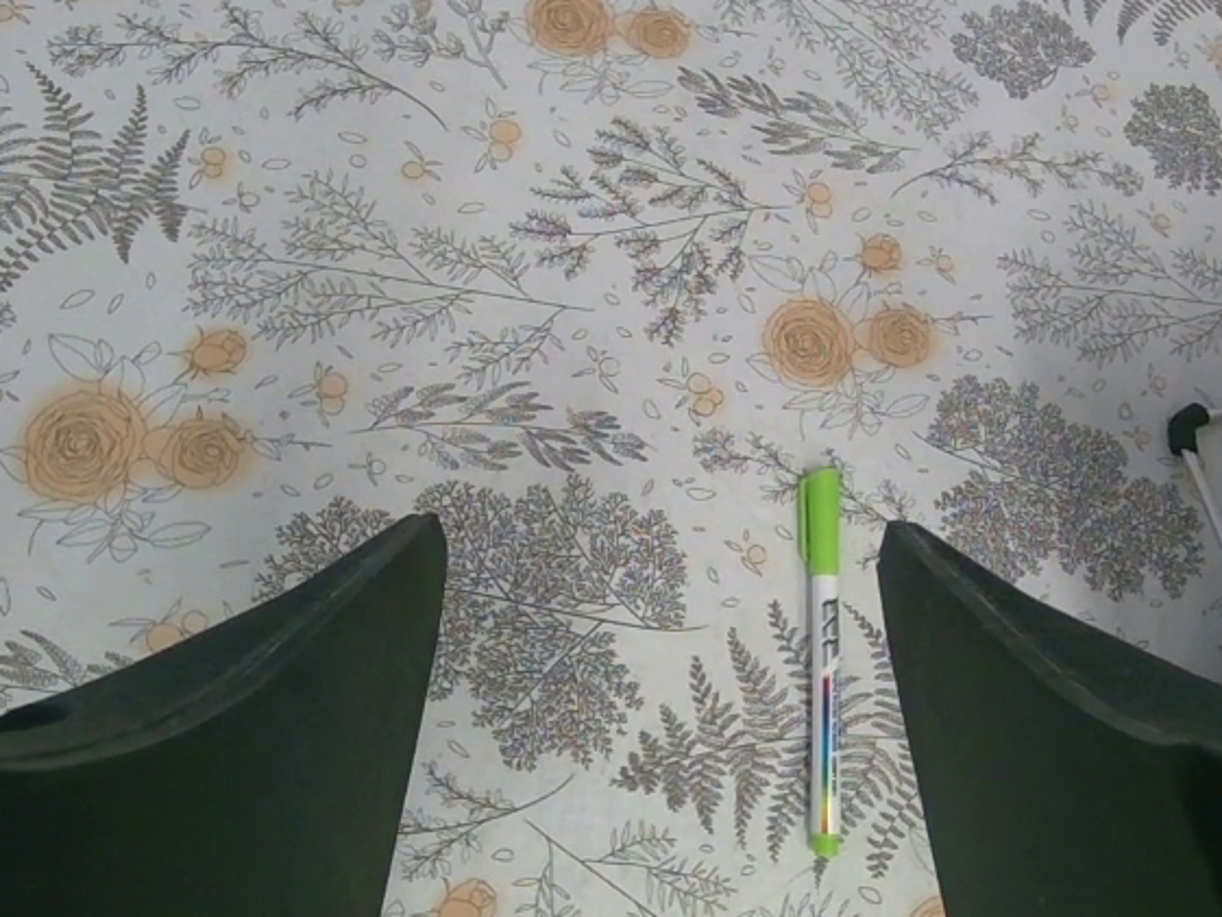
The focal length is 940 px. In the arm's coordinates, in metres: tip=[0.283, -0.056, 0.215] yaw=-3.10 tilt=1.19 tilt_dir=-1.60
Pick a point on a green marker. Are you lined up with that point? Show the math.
Green marker: at (820, 495)
Spot straight below the gripper: (585, 644)
Gap right in the image ≈ 0.089 m
Gap up in the image ≈ 0.057 m
Image right, in the arm's axes = (cos(yaw), sin(yaw)) = (cos(-3.10), sin(-3.10)) = (-0.999, -0.042)
Image up, in the arm's axes = (-sin(yaw), cos(yaw)) = (0.042, -0.999)
Move = gap right × image right + gap up × image up = 0.089 × (-0.999, -0.042) + 0.057 × (0.042, -0.999) = (-0.087, -0.061) m
Goal = tip + move = (0.283, -0.056) + (-0.087, -0.061) = (0.196, -0.117) m
Distance to move = √((-0.087)² + (-0.061)²) = 0.106 m
Lined up (within 0.02 m)? 0.106 ≥ 0.02, so no
